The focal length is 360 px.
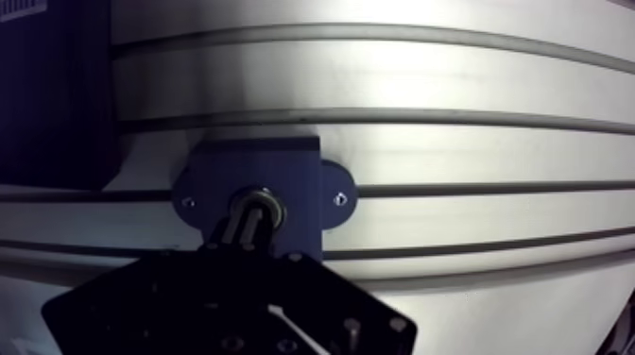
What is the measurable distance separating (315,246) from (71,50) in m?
0.201

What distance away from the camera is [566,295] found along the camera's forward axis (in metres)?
0.264

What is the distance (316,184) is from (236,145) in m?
0.051

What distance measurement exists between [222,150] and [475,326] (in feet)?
0.818

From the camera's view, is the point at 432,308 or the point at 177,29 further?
the point at 432,308

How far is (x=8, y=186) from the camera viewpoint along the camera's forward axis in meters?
0.230

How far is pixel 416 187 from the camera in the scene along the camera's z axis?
235mm

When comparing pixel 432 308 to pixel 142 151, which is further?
pixel 432 308

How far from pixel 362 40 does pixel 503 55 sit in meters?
0.090

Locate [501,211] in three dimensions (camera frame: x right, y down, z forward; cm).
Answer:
(13.7, 1.7, 23.9)

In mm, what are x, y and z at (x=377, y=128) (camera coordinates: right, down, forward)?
(38, -35, 213)

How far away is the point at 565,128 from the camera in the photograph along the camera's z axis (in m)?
0.212

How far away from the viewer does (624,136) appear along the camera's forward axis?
0.210 meters

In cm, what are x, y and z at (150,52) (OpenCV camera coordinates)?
(-9.8, -8.2, 19.2)

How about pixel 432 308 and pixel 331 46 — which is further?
pixel 432 308

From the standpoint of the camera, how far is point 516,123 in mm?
213

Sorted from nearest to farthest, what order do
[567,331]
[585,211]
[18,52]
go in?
[18,52] < [585,211] < [567,331]

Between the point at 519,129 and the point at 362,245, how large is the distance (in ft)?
0.444

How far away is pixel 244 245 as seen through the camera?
0.454ft

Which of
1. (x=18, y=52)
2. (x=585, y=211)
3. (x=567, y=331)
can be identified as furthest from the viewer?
(x=567, y=331)

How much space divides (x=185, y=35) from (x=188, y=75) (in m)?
0.024

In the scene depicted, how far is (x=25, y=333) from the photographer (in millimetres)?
296

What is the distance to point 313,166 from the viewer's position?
19.7 centimetres
